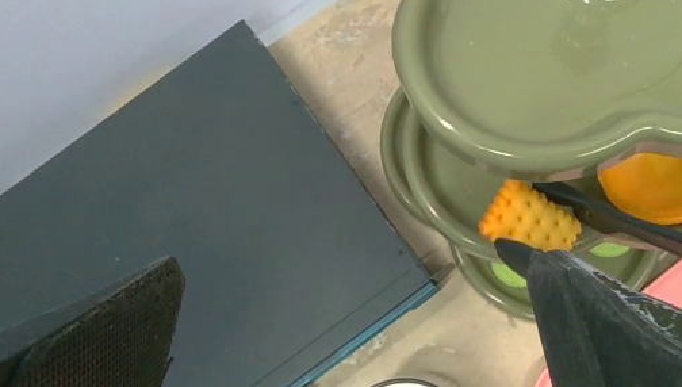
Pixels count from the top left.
please estimate depth for point (406, 127) -> 354 mm
Say which is nearer to the lens: point (399, 54) or point (161, 288). -> point (161, 288)
Please report the distance between the lens and point (33, 118). -> 537 mm
Which is at a greater distance from the camera, point (219, 29) or point (336, 268)? -> point (219, 29)
